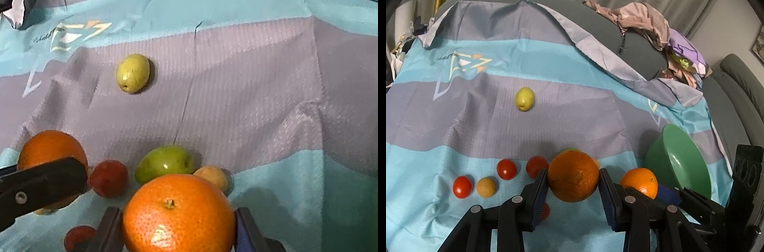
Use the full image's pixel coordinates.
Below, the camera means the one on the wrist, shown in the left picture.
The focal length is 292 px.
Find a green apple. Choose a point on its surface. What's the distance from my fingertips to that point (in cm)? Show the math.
Where the fingertips would meet: pixel (183, 222), depth ≈ 12.9 cm
Green apple: pixel (164, 162), depth ≈ 20.7 cm
Ahead = object depth - fingertip depth = 20.7 - 12.9 = 7.8 cm
Right of the fingertips ≈ -1.3 cm
Down from the fingertips ≈ -2.2 cm
Distance = sqrt(ahead^2 + right^2 + down^2) = sqrt(7.8^2 + (-1.3)^2 + (-2.2)^2) = 8.2 cm
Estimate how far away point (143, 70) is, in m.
0.298
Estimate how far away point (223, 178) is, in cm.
19.7
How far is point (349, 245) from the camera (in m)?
0.145
